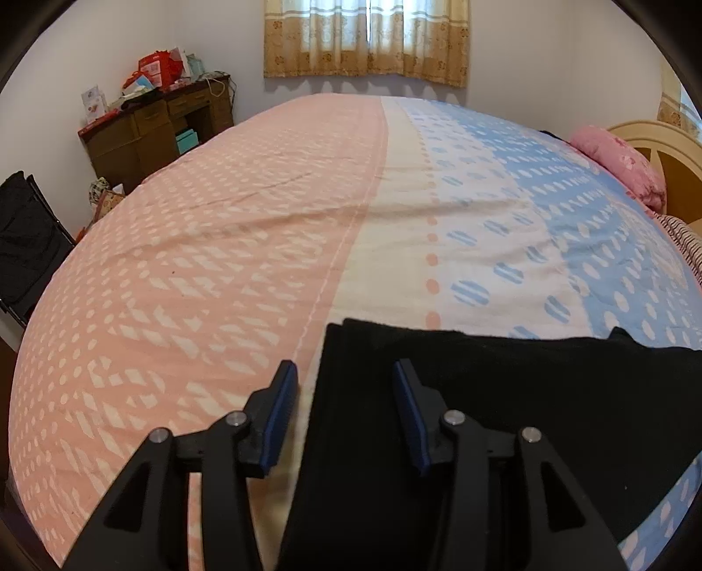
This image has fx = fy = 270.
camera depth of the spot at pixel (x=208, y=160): 35 centimetres
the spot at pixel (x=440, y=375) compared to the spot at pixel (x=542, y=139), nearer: the spot at pixel (x=440, y=375)
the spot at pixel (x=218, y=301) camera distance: 16 centimetres
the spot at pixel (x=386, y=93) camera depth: 161 centimetres
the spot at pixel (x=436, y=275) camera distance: 19 centimetres
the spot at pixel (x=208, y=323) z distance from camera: 15 centimetres
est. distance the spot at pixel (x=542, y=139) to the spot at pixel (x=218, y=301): 135 centimetres
